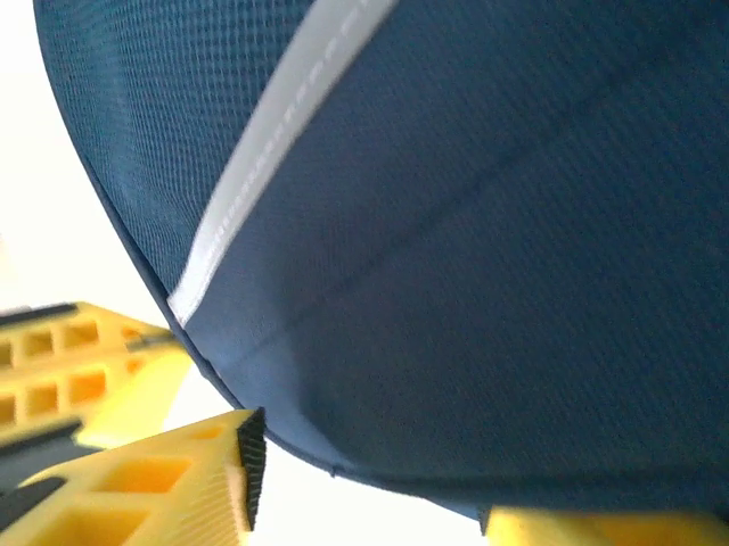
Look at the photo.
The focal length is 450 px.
Operator: distance from camera to the spot at (x=60, y=279) (centimetres)?
Robot: 44.3
Operator: Based on this photo, what's the distance between the spot at (x=60, y=279) and the spot at (x=17, y=377) (centimetres)?
Robot: 36.6
Operator: I want to know how far the spot at (x=419, y=510) is from the camera. [centimetres]
Robot: 24.5
Operator: If you measured from the camera, would the spot at (x=377, y=263) or the spot at (x=185, y=403) be closer?
Robot: spot at (x=377, y=263)
